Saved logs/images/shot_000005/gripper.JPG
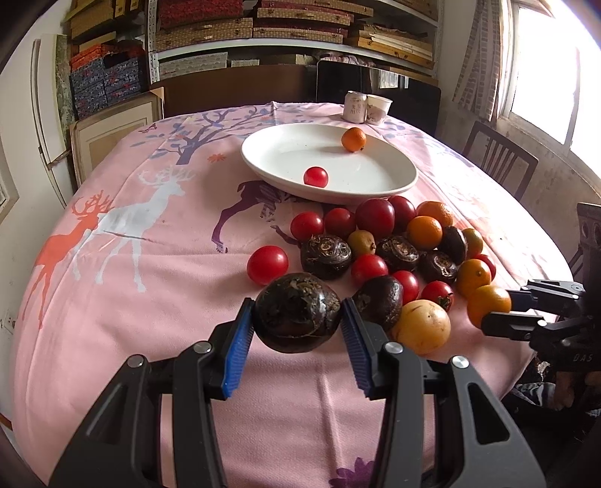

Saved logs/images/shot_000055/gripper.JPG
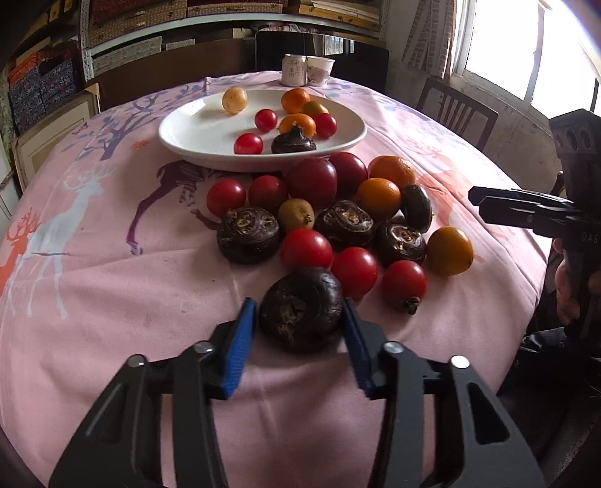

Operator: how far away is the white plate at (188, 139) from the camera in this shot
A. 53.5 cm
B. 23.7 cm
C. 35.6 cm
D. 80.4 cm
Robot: B
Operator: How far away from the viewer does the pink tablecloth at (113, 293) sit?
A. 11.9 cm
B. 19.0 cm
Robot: A
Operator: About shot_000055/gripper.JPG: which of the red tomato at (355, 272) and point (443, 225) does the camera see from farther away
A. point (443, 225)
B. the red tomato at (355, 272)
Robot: A
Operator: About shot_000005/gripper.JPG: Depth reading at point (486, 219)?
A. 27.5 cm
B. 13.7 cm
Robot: A
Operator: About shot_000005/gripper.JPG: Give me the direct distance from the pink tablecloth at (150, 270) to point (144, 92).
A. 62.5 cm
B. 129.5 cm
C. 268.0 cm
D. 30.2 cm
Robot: B
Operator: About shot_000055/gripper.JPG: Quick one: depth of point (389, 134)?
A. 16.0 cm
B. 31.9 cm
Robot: B
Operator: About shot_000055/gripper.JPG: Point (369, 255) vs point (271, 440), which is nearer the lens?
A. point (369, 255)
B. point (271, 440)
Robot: B
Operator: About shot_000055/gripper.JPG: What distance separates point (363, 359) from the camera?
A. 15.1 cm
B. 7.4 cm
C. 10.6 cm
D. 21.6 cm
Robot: B
